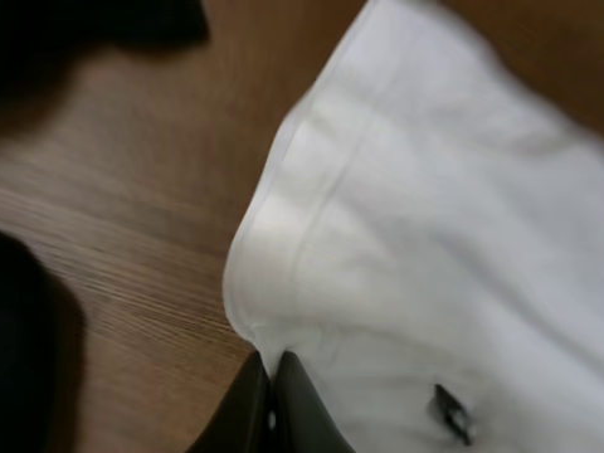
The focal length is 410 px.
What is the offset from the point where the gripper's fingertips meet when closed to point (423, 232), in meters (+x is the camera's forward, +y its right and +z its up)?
(0.075, 0.056, 0.032)

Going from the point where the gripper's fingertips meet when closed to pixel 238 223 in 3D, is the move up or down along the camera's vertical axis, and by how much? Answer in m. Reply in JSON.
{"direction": "up", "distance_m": 0.035}

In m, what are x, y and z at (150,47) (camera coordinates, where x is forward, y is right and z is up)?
(0.202, -0.077, 0.091)

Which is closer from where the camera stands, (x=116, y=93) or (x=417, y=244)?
(x=417, y=244)

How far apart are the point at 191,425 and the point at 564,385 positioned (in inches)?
6.30

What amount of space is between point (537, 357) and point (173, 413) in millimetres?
159

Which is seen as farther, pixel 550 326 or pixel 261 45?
pixel 261 45

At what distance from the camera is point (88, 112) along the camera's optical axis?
0.628 ft

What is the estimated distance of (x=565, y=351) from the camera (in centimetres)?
17.2

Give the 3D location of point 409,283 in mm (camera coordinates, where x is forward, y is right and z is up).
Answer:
(167, 43, -23)

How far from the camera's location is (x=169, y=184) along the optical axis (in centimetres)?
19.5

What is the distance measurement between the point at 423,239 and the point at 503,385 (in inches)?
2.70

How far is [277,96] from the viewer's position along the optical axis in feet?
0.691

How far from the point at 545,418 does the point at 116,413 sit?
183 mm

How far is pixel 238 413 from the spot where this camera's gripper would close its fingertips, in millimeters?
30

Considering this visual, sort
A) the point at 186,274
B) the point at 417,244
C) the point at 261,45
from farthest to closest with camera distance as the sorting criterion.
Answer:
the point at 261,45 → the point at 186,274 → the point at 417,244

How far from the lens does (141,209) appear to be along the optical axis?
191 millimetres

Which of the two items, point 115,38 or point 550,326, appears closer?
point 550,326

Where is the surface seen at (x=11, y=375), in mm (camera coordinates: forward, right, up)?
(157, -118, -61)

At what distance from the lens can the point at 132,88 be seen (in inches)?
7.76

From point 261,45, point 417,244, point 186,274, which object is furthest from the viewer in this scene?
point 261,45

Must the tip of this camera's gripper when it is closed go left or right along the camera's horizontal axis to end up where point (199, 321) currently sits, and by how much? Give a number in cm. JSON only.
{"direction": "left", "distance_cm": 4.1}

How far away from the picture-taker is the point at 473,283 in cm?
17.2

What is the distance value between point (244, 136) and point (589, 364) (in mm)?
181

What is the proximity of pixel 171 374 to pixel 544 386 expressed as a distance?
15.9 centimetres

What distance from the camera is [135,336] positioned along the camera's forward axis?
183mm

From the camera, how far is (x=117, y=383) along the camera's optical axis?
17.9 cm
